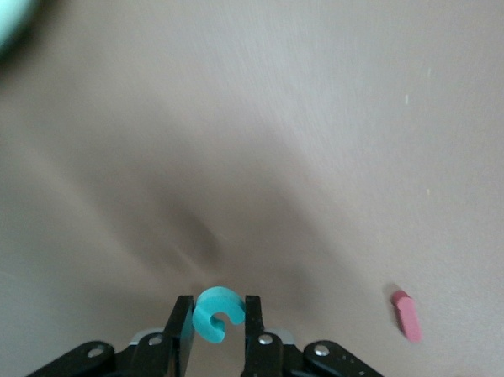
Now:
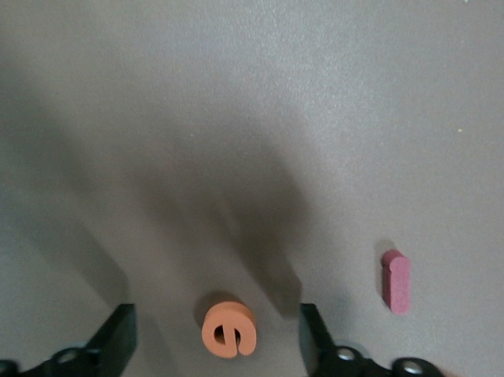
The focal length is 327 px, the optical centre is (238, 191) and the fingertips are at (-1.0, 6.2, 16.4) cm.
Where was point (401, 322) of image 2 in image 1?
[418, 348]
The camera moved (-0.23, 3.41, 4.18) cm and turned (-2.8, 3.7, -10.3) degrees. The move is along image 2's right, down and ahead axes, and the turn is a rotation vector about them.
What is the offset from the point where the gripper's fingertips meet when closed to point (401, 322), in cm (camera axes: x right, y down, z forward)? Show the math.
In image 1: (418, 348)
Lens distortion: small
Corrected for the turn = (418, 348) rotated by (2.8, -3.7, 10.3) degrees = (360, 351)
Disparity in x = 360 − 401 = -41 px
Pixels from centre = 360 − 238 = 122 px
Depth = (focal length × move right − pixels from centre × move ahead) / disparity = (327 × (-0.23) − 122 × 4.18) / (-41) = (-75.21 − 509.96) / (-41) = -585.17 / (-41) = 14.3 cm
Right of the camera = (x − centre x) × depth / focal length = (401 − 238) × 14.3 / 327 = 7.1 cm
Down from the camera = (y − centre y) × depth / focal length = (322 − 191) × 14.3 / 327 = 5.7 cm
Offset = (right, down, depth) − fingertips = (7.1, 5.7, 14.3) − (-1.0, 6.2, 16.4) = (8.1, -0.5, -2.1) cm
Is that point where the fingertips would close? no
